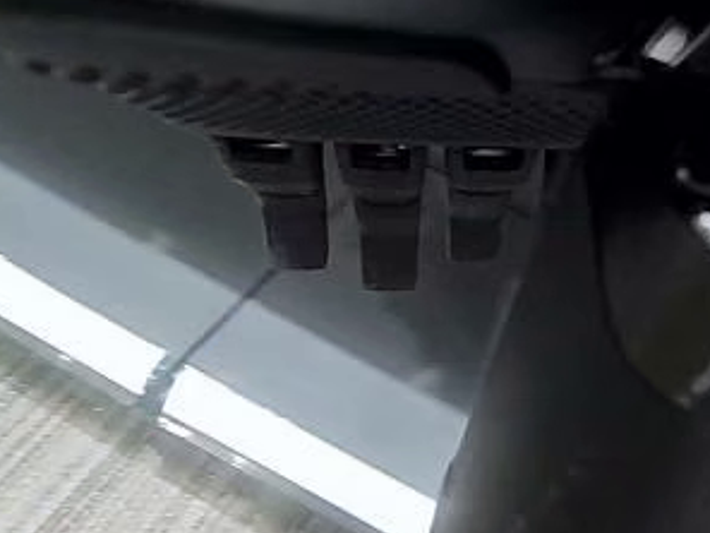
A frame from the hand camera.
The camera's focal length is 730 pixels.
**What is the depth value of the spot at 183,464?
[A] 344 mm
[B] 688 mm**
B

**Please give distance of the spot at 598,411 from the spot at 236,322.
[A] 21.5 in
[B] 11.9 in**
A

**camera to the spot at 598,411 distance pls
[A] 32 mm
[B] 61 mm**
B

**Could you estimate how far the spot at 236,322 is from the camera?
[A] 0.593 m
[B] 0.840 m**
A

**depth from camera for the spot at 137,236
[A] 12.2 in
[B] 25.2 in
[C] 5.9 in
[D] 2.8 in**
B

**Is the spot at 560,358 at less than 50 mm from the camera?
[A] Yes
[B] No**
B

